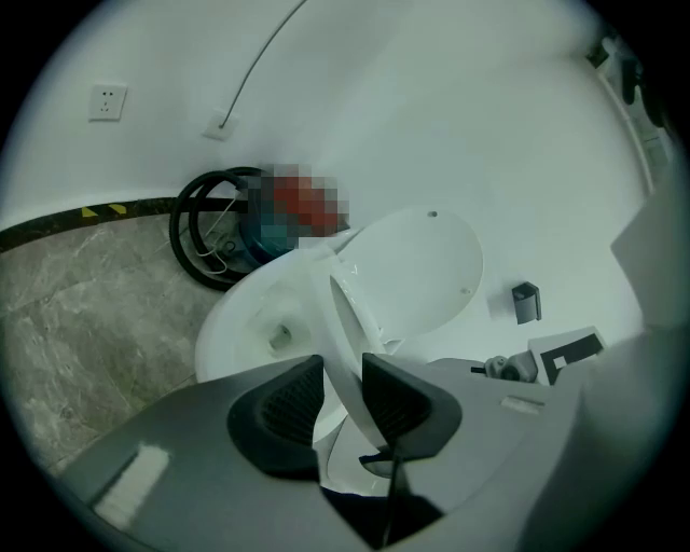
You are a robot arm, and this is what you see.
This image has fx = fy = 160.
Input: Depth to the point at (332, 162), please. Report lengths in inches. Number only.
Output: 31.6
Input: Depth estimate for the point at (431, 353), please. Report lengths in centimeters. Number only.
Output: 85.2
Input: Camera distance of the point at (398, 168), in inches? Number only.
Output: 27.0
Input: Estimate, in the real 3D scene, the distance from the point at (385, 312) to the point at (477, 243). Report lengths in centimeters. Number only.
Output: 34.6
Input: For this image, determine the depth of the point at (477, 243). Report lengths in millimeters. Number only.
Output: 397
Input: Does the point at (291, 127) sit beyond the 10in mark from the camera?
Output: Yes
